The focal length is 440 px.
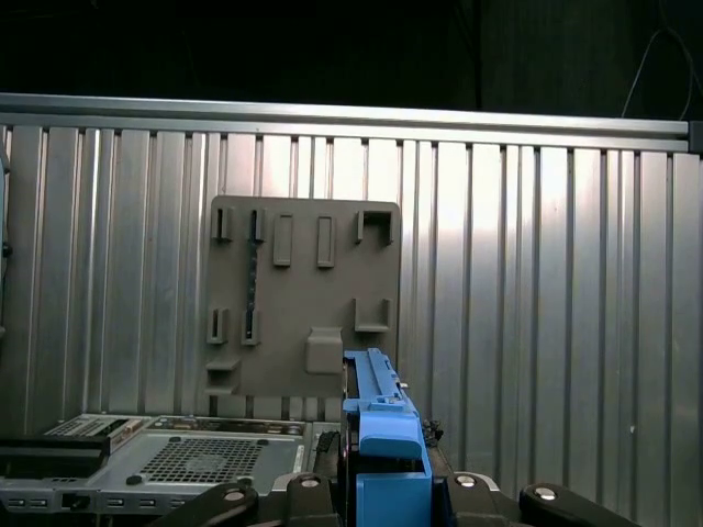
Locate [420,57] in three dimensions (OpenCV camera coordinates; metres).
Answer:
(0.209, -0.644, 1.319)

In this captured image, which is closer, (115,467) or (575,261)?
(115,467)

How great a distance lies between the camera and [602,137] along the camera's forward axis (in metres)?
0.498

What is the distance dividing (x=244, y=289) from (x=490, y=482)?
38.7cm

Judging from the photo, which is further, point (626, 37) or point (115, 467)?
point (626, 37)

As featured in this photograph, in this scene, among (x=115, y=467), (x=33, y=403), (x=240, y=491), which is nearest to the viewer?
(x=240, y=491)

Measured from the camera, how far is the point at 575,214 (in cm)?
49.7

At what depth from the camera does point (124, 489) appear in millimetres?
308

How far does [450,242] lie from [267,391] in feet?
0.858

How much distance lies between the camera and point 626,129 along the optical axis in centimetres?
49.9

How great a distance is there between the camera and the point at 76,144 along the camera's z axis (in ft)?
1.569

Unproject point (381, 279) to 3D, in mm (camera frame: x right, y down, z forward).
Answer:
(33, 12, 478)

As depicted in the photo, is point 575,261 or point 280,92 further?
point 280,92

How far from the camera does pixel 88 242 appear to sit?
47.6cm

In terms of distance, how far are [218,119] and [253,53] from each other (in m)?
0.969

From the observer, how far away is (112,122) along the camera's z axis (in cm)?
47.9

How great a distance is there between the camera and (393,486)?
116 mm

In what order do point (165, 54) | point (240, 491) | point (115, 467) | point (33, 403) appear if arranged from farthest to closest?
point (165, 54)
point (33, 403)
point (115, 467)
point (240, 491)

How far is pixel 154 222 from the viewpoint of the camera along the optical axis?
0.480 metres

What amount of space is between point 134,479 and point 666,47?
1.748 m

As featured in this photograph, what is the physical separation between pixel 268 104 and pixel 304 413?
341 millimetres

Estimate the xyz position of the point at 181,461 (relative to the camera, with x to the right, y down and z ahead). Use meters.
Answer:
(-0.140, 0.159, 0.356)
